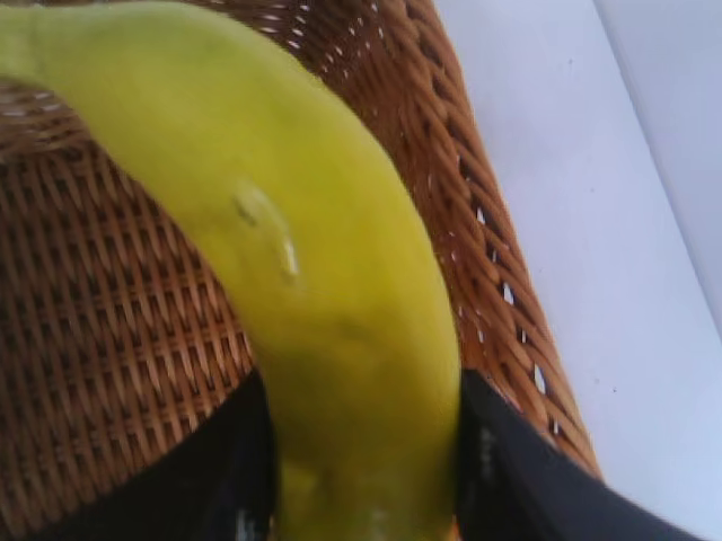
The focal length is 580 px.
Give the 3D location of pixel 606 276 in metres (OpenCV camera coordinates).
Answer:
(0.111, 0.009, 0.268)

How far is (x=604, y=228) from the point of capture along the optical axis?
26.7 centimetres

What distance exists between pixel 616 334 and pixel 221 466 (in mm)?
231

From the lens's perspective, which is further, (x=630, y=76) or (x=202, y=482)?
(x=630, y=76)

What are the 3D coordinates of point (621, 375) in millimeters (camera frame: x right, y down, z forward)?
(117, 54, 268)

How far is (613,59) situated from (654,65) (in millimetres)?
20

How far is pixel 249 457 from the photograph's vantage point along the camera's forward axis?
0.090 m

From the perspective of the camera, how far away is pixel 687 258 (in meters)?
0.269

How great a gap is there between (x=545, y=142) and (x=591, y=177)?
0.088 feet

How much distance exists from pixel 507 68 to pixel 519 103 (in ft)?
0.053

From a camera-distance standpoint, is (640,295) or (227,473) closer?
(227,473)

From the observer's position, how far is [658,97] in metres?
0.267

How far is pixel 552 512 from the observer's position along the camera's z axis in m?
0.071

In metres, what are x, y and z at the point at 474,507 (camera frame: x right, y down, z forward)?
(0.018, 0.042, 0.098)

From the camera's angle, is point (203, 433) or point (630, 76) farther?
point (630, 76)

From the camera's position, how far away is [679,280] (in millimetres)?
268

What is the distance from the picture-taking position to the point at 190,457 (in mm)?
83

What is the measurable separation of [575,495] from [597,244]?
0.211m

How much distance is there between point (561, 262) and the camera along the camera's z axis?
264 millimetres

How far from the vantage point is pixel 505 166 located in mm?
258

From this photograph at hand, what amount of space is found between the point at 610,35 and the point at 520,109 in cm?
5.4
